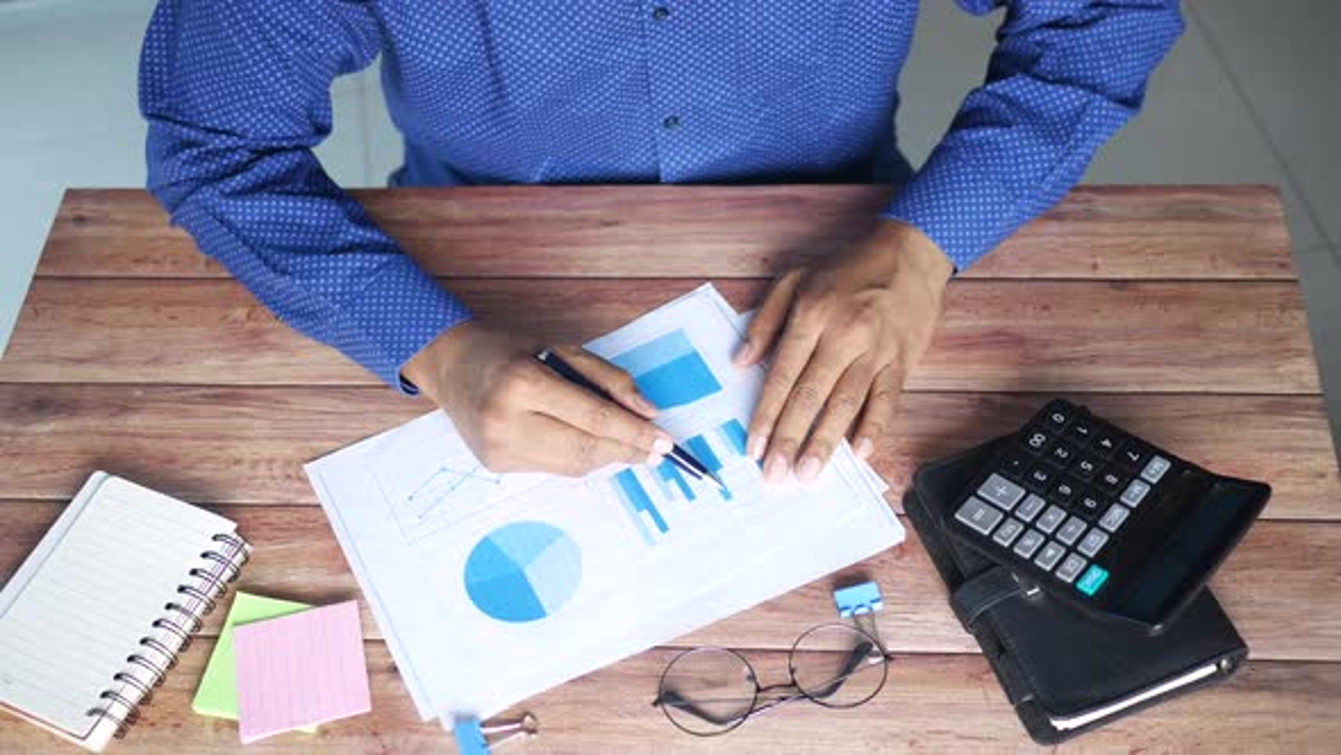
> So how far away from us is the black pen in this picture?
40.1 inches
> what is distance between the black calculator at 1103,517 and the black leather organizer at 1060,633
2.8 inches
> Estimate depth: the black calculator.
37.3 inches
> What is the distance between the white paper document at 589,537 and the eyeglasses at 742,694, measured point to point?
5.0 inches
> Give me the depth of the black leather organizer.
36.5 inches
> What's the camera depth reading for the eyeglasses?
37.0 inches
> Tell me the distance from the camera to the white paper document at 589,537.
38.7 inches
